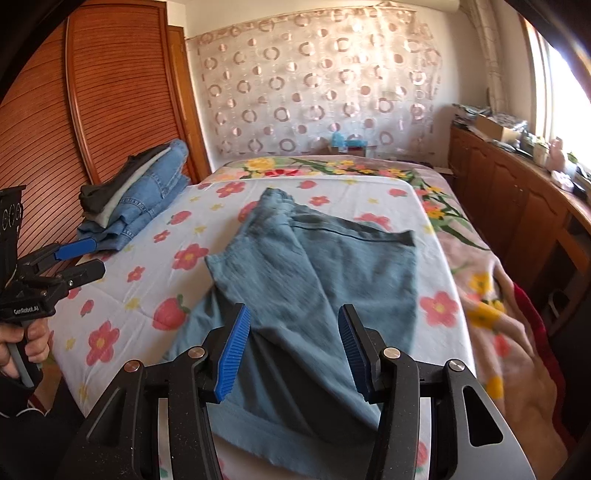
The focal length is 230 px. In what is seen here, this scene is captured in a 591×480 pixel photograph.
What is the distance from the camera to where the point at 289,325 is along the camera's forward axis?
158mm

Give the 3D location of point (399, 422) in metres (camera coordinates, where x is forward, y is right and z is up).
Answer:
(0.047, 0.028, -0.042)

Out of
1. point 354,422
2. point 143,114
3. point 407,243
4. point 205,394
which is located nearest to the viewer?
point 205,394

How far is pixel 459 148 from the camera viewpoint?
4.661 feet

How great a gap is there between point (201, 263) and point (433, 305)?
25.1 cm

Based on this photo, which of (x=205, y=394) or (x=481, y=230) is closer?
(x=205, y=394)

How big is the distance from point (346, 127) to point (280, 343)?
2164 millimetres

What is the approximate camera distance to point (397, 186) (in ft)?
1.281

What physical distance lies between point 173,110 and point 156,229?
1178 millimetres

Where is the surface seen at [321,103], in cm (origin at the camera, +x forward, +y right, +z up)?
(177.6, 26.3, 135.8)

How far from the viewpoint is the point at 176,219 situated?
0.382m

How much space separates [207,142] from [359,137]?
4.991ft

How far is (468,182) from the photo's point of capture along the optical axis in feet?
4.555

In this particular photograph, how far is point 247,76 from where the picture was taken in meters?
1.707

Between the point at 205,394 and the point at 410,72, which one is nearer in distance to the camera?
the point at 205,394

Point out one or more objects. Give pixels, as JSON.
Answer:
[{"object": "blue-grey pants", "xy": [314, 281]}]

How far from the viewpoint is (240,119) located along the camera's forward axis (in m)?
2.003

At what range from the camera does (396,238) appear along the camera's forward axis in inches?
9.33
